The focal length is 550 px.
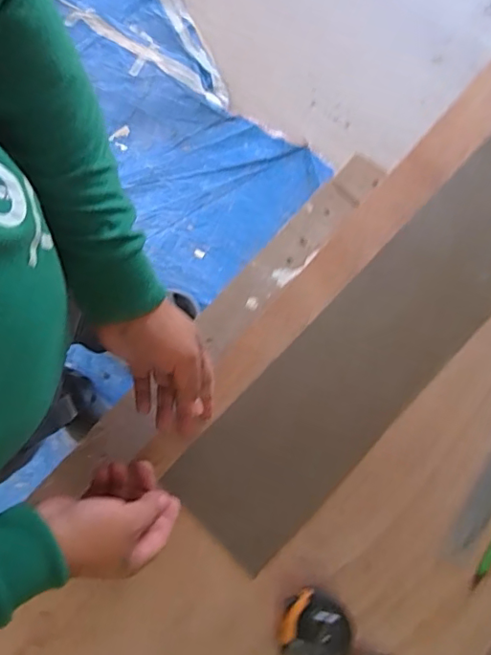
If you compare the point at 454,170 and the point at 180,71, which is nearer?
the point at 454,170

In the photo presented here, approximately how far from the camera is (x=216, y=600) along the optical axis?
526 millimetres

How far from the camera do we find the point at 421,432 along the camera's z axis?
1.864 feet

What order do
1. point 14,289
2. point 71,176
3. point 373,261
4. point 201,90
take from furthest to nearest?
point 201,90 → point 373,261 → point 71,176 → point 14,289

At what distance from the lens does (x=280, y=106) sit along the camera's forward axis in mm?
1491

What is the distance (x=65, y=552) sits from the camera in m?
0.402

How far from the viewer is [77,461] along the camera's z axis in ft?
1.769

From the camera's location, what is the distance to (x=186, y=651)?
1.697ft

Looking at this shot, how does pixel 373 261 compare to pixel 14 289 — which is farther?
pixel 373 261

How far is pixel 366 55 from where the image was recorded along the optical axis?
1531mm

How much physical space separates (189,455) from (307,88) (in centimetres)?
124.9

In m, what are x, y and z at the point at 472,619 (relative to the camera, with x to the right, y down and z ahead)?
(0.204, 0.269, 0.544)

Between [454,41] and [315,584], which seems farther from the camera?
[454,41]

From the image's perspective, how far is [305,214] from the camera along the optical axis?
61.5 cm

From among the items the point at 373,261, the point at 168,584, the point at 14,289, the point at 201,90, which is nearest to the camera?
the point at 14,289

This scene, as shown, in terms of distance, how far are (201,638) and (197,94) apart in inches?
51.06

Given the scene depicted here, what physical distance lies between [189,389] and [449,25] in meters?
1.521

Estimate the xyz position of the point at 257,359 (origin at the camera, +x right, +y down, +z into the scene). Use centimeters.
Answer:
(0.9, 3.2, 56.7)

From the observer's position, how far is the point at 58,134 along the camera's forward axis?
1.173 feet

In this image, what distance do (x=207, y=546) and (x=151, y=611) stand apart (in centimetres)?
7.9

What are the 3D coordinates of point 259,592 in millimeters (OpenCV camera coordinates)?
(10, 249, 528)

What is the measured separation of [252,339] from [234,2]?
135.6 cm

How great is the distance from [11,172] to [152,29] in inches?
54.39
